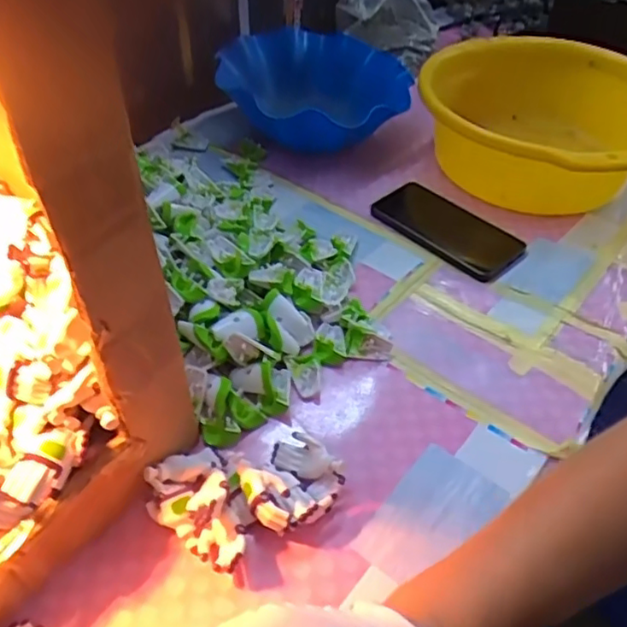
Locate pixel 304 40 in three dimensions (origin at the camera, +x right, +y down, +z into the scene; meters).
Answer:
(-0.012, -0.367, 0.831)

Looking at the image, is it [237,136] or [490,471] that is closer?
[490,471]

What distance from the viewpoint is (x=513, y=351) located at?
0.557 m

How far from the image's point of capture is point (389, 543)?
0.432 m

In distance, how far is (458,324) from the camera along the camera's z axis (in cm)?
58.1

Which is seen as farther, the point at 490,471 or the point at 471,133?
the point at 471,133

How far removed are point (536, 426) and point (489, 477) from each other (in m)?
0.066

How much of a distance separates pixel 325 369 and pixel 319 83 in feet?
1.477

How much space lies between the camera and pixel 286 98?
0.823 m

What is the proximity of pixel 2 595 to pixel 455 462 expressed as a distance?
31.8 centimetres

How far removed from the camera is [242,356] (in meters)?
0.504

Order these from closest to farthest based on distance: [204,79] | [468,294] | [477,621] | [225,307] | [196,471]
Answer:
[477,621]
[196,471]
[225,307]
[468,294]
[204,79]

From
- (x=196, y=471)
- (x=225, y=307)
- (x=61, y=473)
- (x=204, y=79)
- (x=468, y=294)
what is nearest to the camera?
(x=61, y=473)

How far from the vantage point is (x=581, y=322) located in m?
0.583

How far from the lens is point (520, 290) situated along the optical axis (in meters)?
0.616

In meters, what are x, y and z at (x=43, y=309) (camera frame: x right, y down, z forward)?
(-0.180, -0.003, 0.412)

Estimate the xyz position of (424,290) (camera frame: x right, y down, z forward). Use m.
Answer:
(0.110, -0.022, 0.609)

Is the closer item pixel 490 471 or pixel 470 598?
pixel 470 598

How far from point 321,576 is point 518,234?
0.423 metres

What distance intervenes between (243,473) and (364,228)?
1.083ft

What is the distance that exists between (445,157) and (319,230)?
0.175 m

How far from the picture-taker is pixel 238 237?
1.894ft

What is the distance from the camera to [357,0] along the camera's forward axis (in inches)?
34.01
